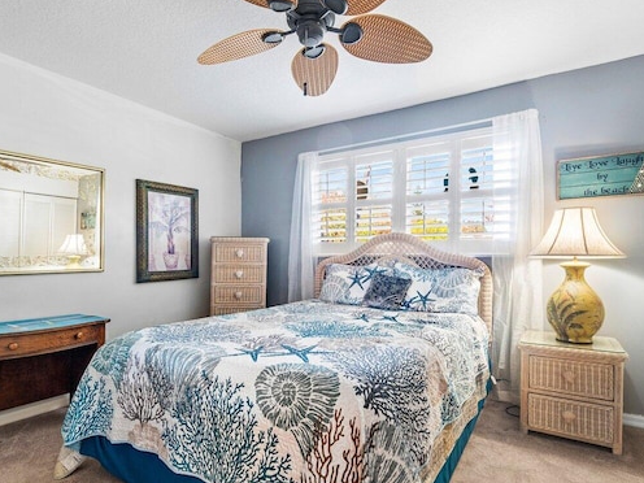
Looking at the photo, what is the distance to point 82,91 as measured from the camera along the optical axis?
10.1 feet

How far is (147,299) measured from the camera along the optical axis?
3.58 meters

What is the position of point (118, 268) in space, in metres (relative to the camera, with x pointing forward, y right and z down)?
(3.35, -1.77, 0.23)

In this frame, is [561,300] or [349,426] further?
[561,300]

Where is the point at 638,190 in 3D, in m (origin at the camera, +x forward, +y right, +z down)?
(2.59, 2.11, -0.34)

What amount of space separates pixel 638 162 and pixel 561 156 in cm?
45

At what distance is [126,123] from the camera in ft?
11.2

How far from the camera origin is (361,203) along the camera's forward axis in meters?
3.83

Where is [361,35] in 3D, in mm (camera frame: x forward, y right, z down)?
(1793, 183, -955)

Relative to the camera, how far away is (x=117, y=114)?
10.9 ft

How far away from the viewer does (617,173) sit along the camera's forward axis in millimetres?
2658

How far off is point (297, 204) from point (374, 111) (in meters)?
1.21

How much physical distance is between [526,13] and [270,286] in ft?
11.0

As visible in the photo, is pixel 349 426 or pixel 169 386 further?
pixel 169 386

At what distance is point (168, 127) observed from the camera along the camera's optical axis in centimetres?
379

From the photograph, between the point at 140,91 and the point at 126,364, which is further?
the point at 140,91

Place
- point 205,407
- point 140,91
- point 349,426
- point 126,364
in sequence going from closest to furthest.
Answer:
point 349,426 → point 205,407 → point 126,364 → point 140,91

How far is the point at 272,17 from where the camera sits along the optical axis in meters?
2.22

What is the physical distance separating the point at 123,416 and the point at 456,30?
2.77 m

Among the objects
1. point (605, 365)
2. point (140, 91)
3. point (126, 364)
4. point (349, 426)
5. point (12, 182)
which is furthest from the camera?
point (140, 91)

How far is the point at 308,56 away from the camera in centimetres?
200

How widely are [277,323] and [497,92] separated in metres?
2.53

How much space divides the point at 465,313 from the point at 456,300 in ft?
0.35
